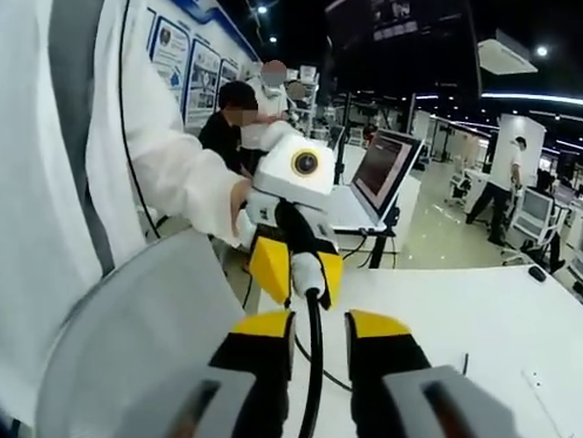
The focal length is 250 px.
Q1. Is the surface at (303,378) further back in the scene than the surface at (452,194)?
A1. nope

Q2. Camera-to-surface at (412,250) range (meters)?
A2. around 2.41 m

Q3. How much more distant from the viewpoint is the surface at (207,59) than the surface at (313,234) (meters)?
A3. around 2.08 m

